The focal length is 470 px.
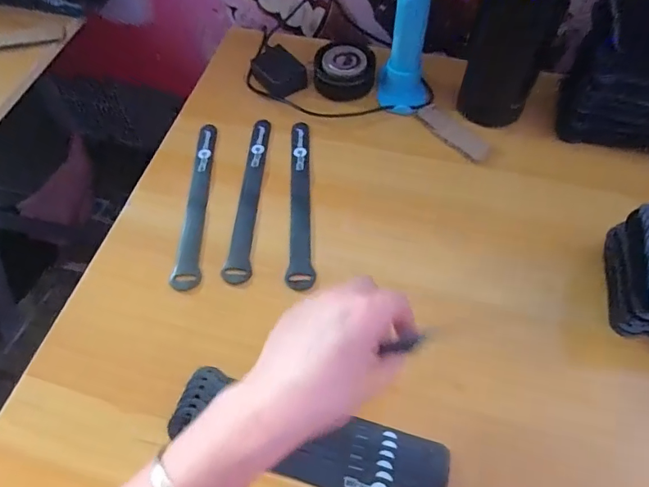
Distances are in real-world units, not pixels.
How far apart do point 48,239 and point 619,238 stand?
963 mm

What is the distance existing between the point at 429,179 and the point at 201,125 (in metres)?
0.262

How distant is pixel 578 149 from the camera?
0.516m

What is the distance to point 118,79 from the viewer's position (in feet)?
3.188

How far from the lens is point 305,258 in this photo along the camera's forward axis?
431 mm

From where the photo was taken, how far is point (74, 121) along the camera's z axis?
0.905 metres

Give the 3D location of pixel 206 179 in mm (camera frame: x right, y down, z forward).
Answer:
(-124, -68, 491)

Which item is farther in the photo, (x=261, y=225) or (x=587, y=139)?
(x=587, y=139)

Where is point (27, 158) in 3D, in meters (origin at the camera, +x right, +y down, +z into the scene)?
(-0.535, -0.153, 0.828)

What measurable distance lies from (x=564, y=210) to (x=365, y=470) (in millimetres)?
317

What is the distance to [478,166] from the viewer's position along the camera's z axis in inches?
20.05

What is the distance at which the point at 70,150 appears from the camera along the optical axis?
2.995 ft

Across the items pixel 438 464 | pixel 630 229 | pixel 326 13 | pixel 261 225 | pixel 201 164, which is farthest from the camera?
pixel 326 13

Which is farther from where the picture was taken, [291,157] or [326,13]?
[326,13]

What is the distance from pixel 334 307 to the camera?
27.7 centimetres

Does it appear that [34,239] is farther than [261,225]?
Yes

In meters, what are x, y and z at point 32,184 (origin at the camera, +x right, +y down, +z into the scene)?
(-0.544, -0.111, 0.857)

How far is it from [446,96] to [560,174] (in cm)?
15.6

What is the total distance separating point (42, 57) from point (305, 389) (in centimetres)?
57.3

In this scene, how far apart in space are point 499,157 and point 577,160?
3.14 inches

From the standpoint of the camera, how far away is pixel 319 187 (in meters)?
0.480

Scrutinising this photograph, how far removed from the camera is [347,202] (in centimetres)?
48.2

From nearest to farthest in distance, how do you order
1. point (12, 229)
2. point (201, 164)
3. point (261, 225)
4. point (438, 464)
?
point (438, 464), point (261, 225), point (201, 164), point (12, 229)
